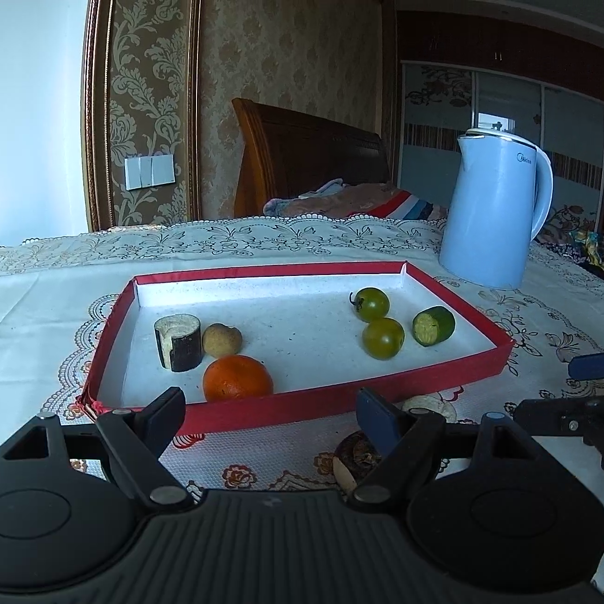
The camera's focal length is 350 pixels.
To place the green slice at the horizontal centre of the image, should we move it left or right?
=> left
Going by the photo, to move the pale blue kettle to where the small round brown fruit @ x=222, y=340 is, would you go right or left?
=> left
Taking the tray @ x=294, y=315 as reference, does the green slice lie to the right or left of it in the picture?
=> right
